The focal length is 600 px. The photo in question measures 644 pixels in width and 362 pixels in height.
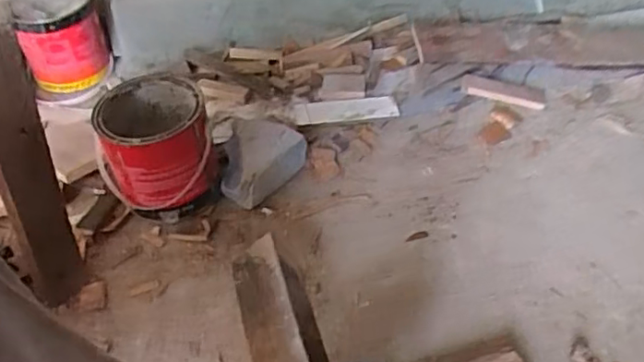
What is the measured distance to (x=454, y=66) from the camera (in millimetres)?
1119

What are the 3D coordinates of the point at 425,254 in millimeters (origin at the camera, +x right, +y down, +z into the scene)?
(145, 102, 840)

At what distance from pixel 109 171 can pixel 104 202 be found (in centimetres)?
8.8

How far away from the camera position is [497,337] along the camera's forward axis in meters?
0.721

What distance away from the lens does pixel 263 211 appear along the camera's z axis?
0.900 m

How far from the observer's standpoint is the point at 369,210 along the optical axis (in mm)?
907

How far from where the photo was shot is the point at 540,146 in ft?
3.290

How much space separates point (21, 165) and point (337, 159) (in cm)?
47.3

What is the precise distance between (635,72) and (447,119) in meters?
0.383

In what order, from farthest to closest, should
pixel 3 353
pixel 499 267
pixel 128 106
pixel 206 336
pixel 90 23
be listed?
pixel 90 23 → pixel 128 106 → pixel 499 267 → pixel 206 336 → pixel 3 353

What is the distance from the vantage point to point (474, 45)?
1.154 m

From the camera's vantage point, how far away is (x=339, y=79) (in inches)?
44.12

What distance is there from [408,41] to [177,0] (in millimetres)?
462

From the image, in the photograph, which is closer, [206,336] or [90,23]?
[206,336]

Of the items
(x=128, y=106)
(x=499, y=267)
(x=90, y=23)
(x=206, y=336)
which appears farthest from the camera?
(x=90, y=23)

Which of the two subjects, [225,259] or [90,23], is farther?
[90,23]

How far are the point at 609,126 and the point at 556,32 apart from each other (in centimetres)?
25.2

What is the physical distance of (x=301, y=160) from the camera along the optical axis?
93.9 cm

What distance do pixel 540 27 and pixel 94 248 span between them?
92.5 cm

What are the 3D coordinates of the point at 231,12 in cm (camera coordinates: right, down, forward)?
(-17.9, -33.2, 118.7)

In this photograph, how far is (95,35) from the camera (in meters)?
1.143

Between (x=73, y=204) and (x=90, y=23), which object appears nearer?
(x=73, y=204)

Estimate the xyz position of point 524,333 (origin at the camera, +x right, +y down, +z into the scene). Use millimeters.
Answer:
(249, 188, 740)
